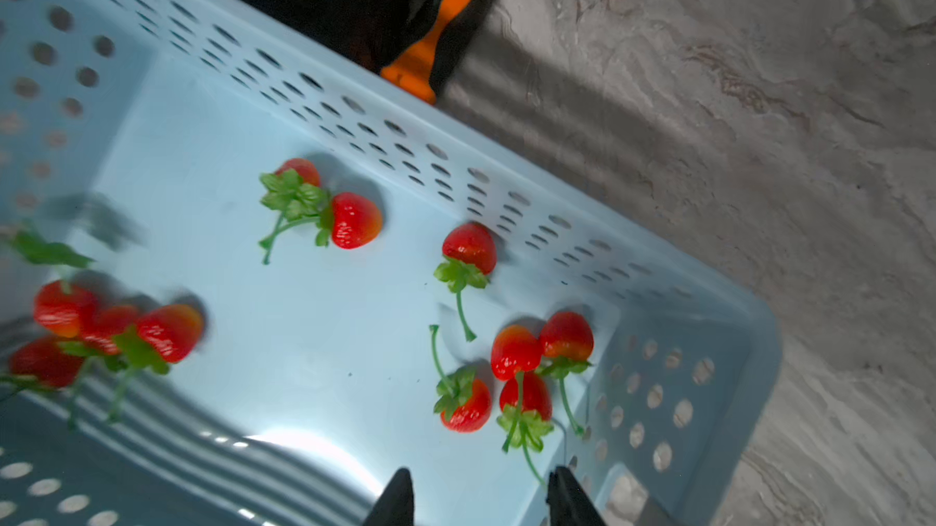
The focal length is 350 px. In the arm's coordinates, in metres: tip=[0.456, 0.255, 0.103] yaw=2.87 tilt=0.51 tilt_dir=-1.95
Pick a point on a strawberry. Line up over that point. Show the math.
Strawberry: at (466, 268)
Going straight down, the gripper lands at: (480, 410)
Offset right in the picture ≈ -0.007 m
Offset up in the picture ≈ 0.065 m
Picture right, in the arm's axes = (cos(yaw), sin(yaw)) = (cos(2.87), sin(2.87)) = (-0.963, 0.268)
Picture up, in the arm's axes = (-sin(yaw), cos(yaw)) = (-0.268, -0.963)
Move = offset right × picture right + offset up × picture up = -0.007 × (-0.963, 0.268) + 0.065 × (-0.268, -0.963) = (-0.011, -0.064) m
Goal = tip + move = (0.456, 0.255) + (-0.011, -0.064) = (0.445, 0.191) m
Distance to move = √((-0.011)² + (-0.064)²) = 0.065 m
Already lined up (within 0.02 m)? 0.065 ≥ 0.02, so no
